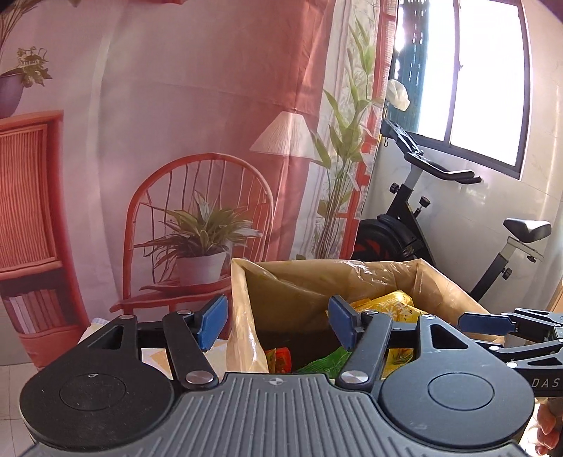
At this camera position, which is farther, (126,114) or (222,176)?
(222,176)

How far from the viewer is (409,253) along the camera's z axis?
3.737 ft

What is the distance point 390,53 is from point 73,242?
1.21 metres

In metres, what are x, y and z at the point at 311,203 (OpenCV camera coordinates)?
(0.112, -0.112, 0.838)

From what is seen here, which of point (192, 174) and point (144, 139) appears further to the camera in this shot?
point (192, 174)

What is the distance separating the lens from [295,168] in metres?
0.72

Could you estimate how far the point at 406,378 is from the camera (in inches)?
2.21

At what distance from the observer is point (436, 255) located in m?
1.26

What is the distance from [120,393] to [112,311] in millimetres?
596

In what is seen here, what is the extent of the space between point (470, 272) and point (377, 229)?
568 mm

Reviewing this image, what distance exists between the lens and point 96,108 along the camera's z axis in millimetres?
342

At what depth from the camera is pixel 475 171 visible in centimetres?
104.9

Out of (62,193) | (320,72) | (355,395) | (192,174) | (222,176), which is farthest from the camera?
(320,72)

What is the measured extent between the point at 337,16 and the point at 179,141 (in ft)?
2.07

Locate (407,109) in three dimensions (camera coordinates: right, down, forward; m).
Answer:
(0.850, -0.832, 1.404)

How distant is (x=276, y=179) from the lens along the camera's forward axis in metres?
0.70

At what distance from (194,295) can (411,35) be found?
6.745 feet

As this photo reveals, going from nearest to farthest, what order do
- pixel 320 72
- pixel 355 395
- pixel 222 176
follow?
pixel 355 395 → pixel 222 176 → pixel 320 72

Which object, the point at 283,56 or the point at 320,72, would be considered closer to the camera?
the point at 283,56

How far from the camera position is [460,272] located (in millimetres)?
1130

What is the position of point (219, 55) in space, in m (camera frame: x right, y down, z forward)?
(-0.121, -0.385, 0.448)

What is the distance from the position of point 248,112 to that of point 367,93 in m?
0.51

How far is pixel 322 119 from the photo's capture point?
0.71m
